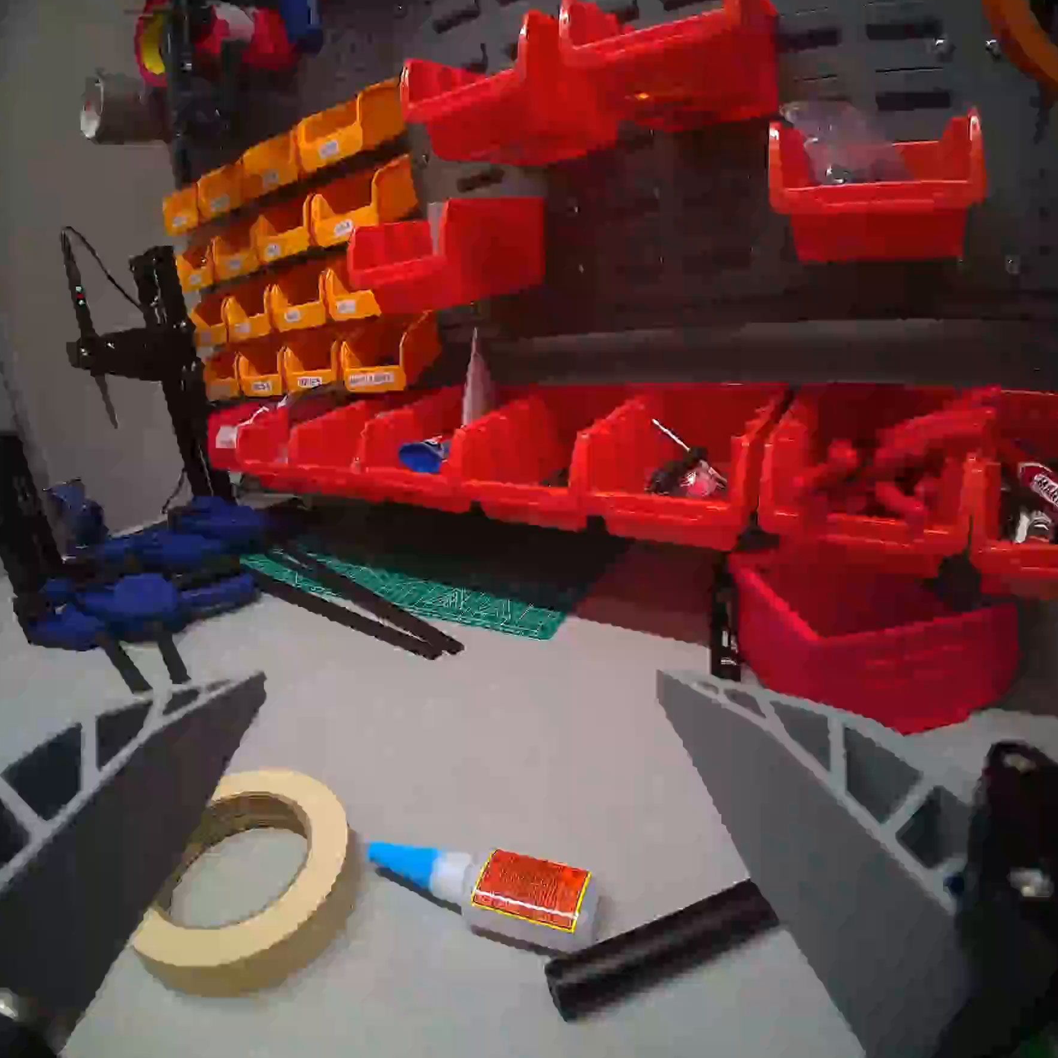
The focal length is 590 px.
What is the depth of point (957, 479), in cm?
25.6
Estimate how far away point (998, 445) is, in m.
0.29
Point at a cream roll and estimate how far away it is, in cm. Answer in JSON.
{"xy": [232, 962], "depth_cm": 20.8}
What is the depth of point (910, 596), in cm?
34.7
